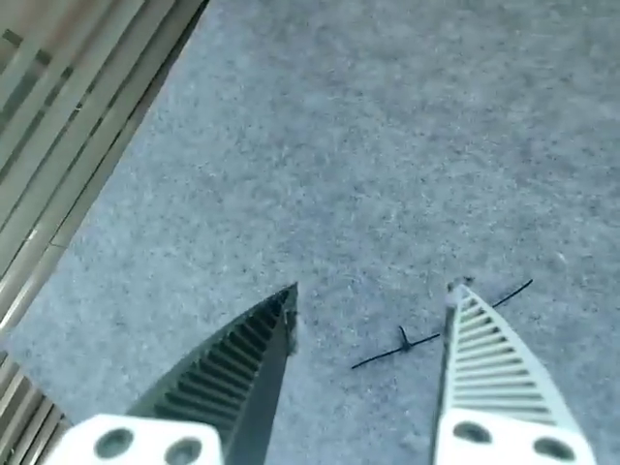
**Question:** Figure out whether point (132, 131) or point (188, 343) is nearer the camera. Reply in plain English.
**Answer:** point (188, 343)

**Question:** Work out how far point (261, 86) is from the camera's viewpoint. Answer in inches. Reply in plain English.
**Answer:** That's 12.6 in.

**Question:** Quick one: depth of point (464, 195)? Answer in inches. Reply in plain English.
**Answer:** Its depth is about 10.0 in.

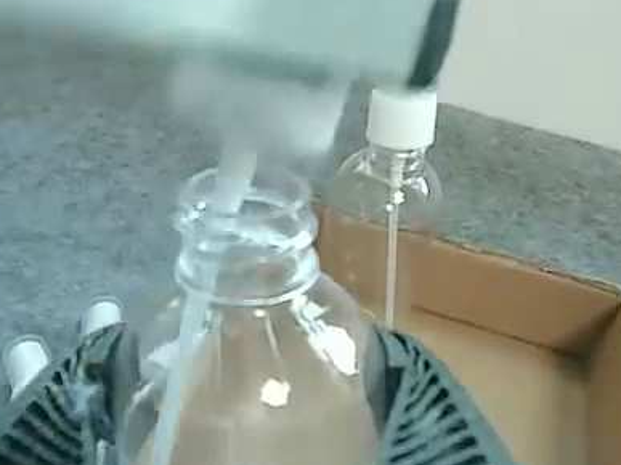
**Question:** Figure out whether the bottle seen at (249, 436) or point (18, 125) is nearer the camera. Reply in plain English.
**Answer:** the bottle seen at (249, 436)

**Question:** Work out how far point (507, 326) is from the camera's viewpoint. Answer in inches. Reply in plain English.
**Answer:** That's 12.8 in.

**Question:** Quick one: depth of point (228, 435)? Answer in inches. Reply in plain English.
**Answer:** Its depth is about 3.9 in.

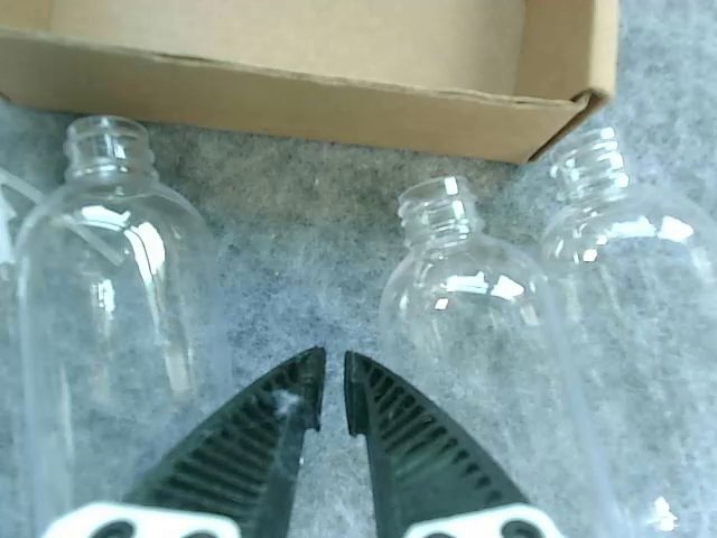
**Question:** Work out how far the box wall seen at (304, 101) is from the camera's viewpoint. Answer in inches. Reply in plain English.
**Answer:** That's 4.7 in.

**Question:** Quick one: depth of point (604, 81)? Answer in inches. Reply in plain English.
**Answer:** Its depth is about 4.3 in.

